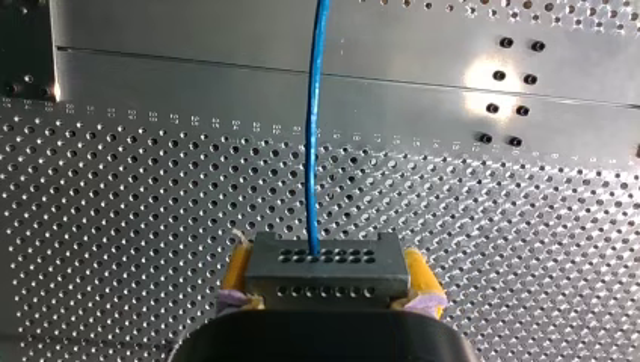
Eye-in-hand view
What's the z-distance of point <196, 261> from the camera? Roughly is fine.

Maybe 49 cm.

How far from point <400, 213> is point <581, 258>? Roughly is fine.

Roughly 21 cm in a straight line.

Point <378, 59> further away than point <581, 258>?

no

